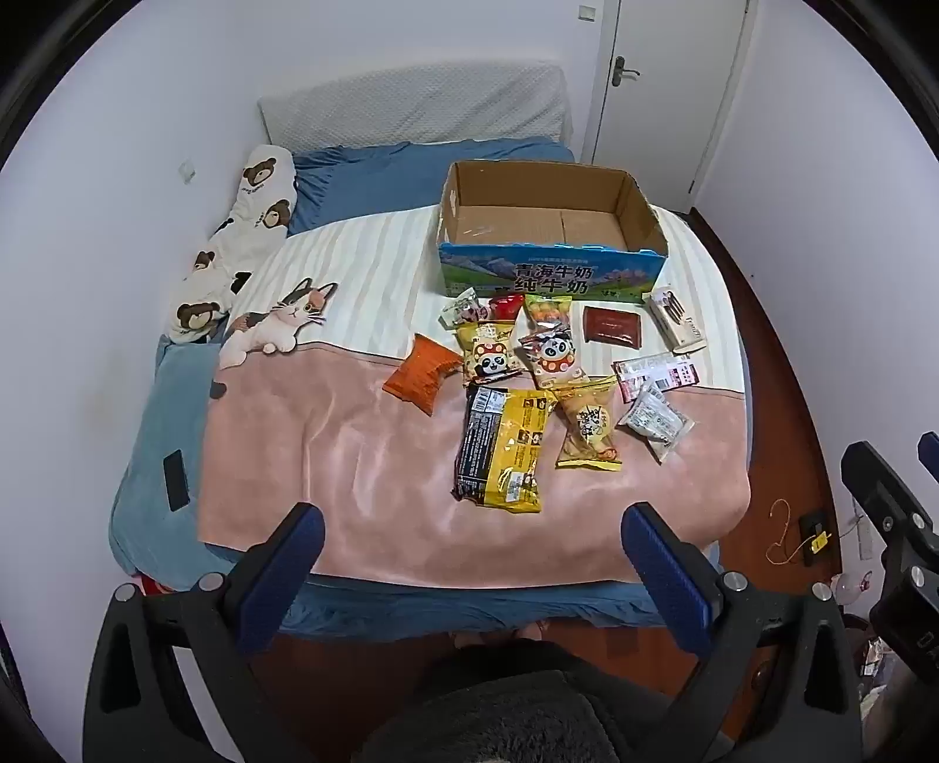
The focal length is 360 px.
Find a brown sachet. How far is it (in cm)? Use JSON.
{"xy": [611, 324], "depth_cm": 45.9}
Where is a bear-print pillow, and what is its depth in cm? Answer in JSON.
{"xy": [235, 247], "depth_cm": 94.7}
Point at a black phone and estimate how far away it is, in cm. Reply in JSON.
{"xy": [176, 482], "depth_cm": 67.2}
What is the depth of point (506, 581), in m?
0.403
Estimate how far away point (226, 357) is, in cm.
47.9
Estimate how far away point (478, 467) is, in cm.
40.3
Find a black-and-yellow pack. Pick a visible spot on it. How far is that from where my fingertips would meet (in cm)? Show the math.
Where the fingertips would meet: pixel (473, 492), depth ≈ 13.1 cm
Black-and-yellow pack: pixel (505, 446), depth ≈ 40.8 cm
Forward = object depth - fingertip depth = 40.8 - 13.1 = 27.7 cm
Right of the fingertips ≈ 3.6 cm
Down from the fingertips ≈ 2.1 cm
Straight-line distance = √(forward² + right² + down²) = √(27.7² + 3.6² + 2.1²) = 28.0 cm
